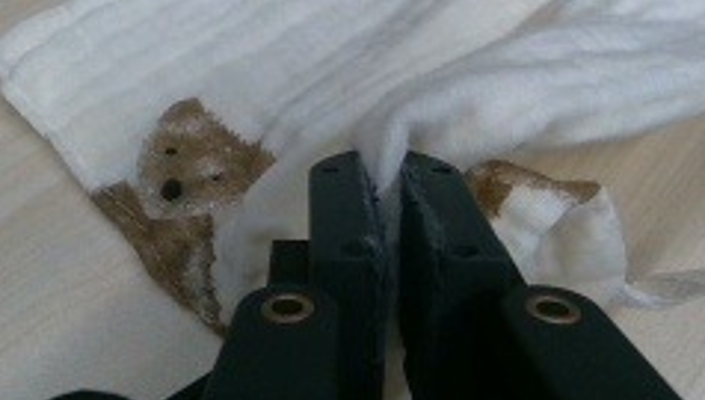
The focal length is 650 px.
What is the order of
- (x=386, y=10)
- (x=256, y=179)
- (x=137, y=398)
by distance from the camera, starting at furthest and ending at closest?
(x=386, y=10) > (x=256, y=179) > (x=137, y=398)

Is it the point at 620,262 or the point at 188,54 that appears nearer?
the point at 620,262

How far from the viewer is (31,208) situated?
0.147m

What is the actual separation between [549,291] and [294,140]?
9.7 centimetres

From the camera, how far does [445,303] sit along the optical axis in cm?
7.7

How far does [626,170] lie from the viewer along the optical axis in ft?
0.564

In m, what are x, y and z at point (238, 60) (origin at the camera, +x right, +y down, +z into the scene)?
(-0.031, -0.038, 0.172)

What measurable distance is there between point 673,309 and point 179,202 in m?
0.120

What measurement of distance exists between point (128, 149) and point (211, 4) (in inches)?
2.00

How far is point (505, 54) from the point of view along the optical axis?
0.159 meters

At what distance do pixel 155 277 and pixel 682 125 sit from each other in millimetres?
145

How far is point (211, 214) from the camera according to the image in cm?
15.1

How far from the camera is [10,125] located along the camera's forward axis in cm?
15.5

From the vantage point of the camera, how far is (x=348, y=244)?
8.1 centimetres

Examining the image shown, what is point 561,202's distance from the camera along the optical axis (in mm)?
130

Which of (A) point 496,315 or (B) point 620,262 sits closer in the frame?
(A) point 496,315

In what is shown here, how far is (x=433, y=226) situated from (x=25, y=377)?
0.098m

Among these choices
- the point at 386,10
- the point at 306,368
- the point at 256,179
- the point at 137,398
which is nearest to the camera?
the point at 306,368

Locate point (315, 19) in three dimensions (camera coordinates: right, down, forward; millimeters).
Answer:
(-11, -52, 181)

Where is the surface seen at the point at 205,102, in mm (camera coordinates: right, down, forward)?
(-38, -26, 165)

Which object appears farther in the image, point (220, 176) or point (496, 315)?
point (220, 176)

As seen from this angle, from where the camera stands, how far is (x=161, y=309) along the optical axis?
14.2cm

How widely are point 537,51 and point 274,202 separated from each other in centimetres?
7.5
